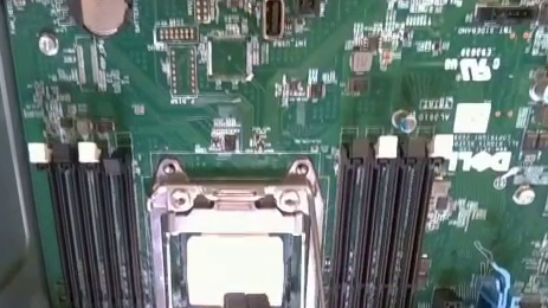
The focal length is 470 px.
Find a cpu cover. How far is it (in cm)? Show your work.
Position in the image: (231, 200)
Endpoints: (151, 251), (321, 248)
Apparent span = √((321 − 151)² + (251 − 248)²) = 170 px
True span ≈ 7.5 cm
Depth = focal length × true span ÷ apparent span = 470 × 7.5 ÷ 170 = 20.7 cm
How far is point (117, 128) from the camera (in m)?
0.195
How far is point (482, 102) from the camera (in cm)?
18.0
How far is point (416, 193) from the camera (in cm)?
19.0
